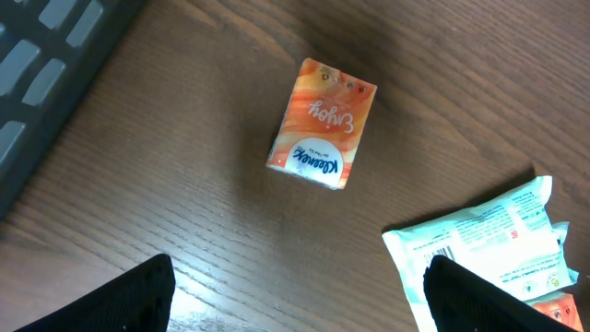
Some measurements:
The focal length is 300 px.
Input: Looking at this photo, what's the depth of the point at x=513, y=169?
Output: 24.1 centimeters
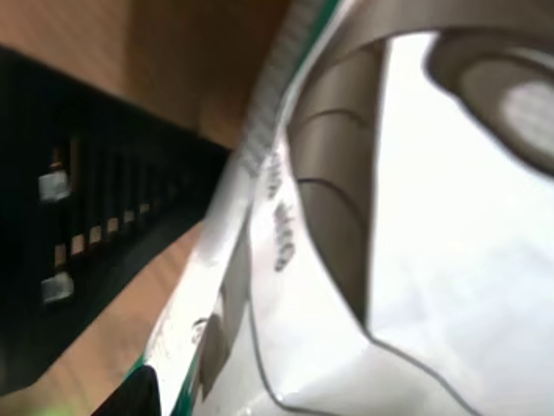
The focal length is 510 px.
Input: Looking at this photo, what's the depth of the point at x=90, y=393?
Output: 20.8 centimeters
